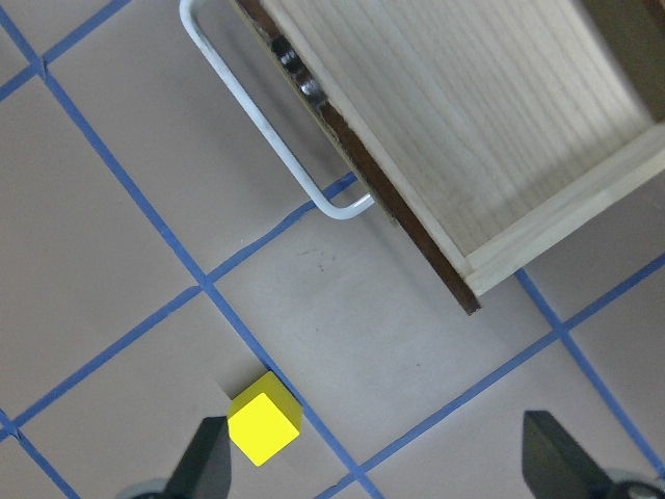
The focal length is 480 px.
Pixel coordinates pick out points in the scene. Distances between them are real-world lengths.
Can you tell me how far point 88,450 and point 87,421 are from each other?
3.0cm

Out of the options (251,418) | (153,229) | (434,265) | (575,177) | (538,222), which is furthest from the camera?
(153,229)

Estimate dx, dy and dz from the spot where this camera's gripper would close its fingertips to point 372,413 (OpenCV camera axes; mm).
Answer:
(24, 100, 308)

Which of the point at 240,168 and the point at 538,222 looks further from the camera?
the point at 240,168

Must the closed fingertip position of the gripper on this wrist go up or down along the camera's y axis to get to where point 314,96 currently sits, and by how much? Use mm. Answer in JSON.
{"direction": "up", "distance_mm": 141}

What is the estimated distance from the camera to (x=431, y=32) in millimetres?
310

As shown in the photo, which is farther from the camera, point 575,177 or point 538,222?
point 575,177

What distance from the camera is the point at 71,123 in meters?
0.430

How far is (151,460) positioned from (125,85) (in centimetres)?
35.3

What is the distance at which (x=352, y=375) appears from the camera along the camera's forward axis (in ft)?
1.519

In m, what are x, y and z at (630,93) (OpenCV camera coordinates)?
(0.191, -0.103, 0.312)

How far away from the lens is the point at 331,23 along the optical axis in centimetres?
31.0

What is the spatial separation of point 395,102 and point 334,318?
0.217 metres

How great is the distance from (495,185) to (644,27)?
0.388ft

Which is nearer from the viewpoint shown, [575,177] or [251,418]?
[575,177]

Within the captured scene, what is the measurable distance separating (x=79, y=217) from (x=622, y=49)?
0.450m

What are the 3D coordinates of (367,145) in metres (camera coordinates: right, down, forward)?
(0.017, -0.057, 0.260)

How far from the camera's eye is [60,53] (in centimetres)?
42.3

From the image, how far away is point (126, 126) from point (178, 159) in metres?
0.054

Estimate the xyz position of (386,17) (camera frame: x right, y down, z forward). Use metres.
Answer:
(0.033, -0.150, 0.309)

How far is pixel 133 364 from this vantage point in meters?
0.458

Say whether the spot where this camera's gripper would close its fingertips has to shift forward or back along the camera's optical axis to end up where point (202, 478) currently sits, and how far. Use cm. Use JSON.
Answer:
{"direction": "back", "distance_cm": 4.4}

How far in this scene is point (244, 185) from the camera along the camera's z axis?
0.439 metres

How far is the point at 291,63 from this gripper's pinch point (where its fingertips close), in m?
0.191

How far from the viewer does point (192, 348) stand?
458mm

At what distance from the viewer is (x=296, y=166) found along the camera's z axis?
0.970ft

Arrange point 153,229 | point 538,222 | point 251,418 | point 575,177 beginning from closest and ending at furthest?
point 538,222 → point 575,177 → point 251,418 → point 153,229
